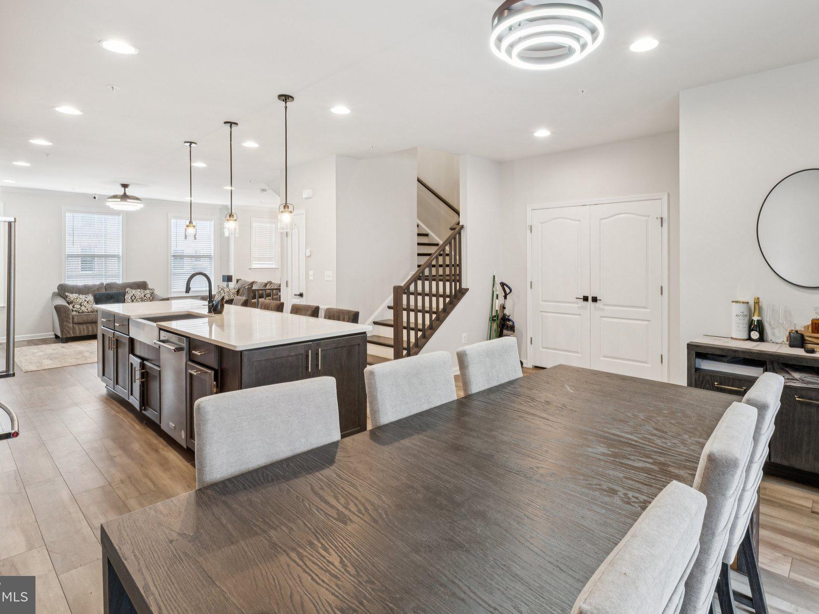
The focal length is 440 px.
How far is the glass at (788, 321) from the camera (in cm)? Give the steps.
Edges: (783, 305), (789, 333)
Real span ≈ 19.7 cm
Apparent span = √((789 - 783)² + (333 - 305)²) = 29 px
Distance = focal length × real span / apparent span = 440 × 19.7 / 29 = 298.9 cm
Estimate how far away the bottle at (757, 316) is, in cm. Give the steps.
Edges: (756, 296), (756, 341)
Real span ≈ 32.1 cm
Apparent span = 341 - 296 = 45 px
Distance = focal length × real span / apparent span = 440 × 32.1 / 45 = 313.9 cm
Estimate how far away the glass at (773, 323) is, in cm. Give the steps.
Edges: (771, 304), (776, 343)
Real span ≈ 27.0 cm
Apparent span = √((776 - 771)² + (343 - 304)²) = 39 px
Distance = focal length × real span / apparent span = 440 × 27.0 / 39 = 304.6 cm
